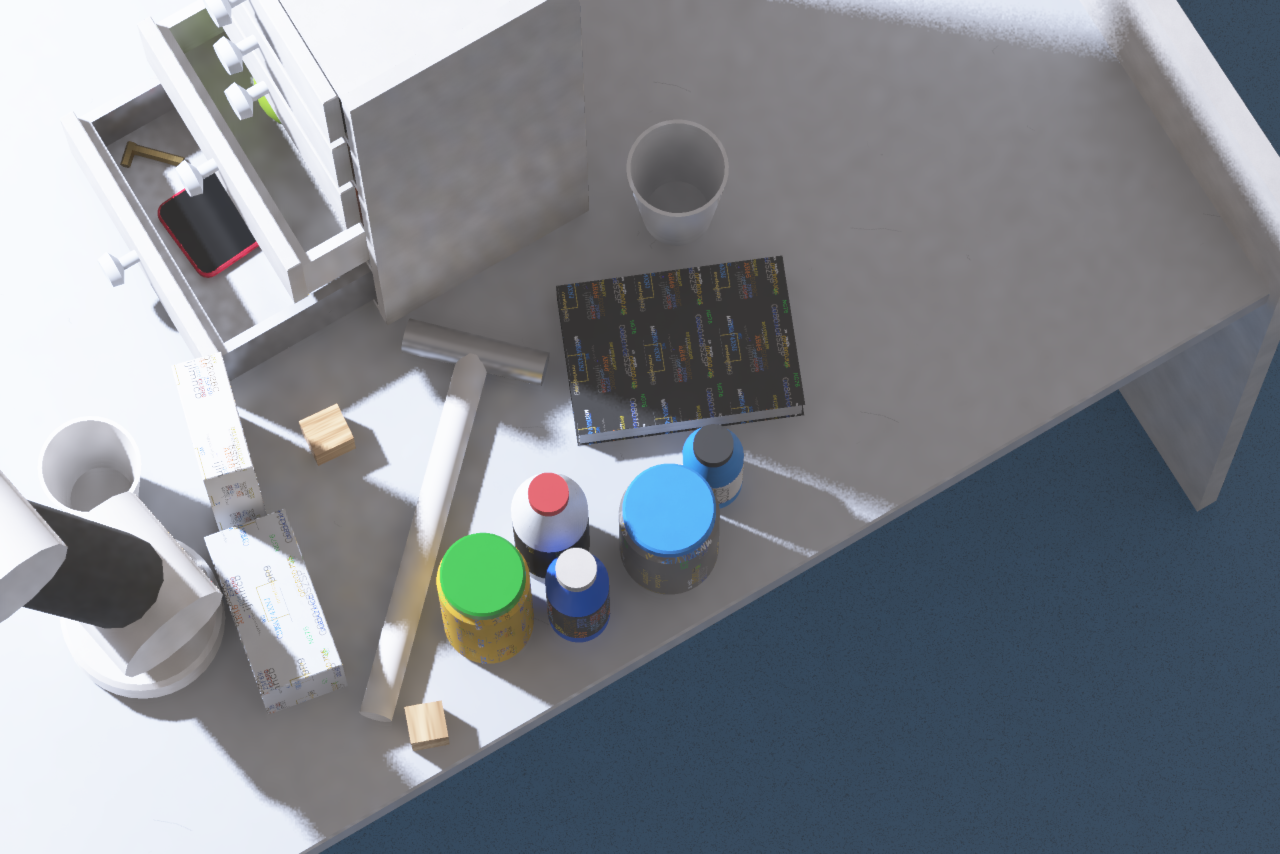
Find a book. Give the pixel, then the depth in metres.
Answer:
(680, 350), 4.072 metres

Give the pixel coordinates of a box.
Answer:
[219, 440]

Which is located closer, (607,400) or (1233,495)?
(607,400)

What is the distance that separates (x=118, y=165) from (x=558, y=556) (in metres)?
0.483

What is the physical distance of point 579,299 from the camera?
4083mm

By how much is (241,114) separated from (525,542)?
38.0 cm

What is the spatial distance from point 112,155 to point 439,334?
29.4 centimetres

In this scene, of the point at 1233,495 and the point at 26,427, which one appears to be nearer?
the point at 26,427

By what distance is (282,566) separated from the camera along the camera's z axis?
398.6 cm

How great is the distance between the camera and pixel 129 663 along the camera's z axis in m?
3.901

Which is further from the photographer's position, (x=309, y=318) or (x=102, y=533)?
(x=309, y=318)

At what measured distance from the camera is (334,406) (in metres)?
4.062

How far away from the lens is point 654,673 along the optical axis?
15.402ft

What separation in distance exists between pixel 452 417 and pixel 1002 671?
0.810 m

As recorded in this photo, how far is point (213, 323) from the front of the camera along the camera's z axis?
409.6 centimetres

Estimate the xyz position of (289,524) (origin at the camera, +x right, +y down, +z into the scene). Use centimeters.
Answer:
(-26.1, 7.3, 399.5)

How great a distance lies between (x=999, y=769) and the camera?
4671mm

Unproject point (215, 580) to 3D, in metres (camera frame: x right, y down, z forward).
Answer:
(-0.319, 0.115, 4.025)

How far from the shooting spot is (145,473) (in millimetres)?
4080
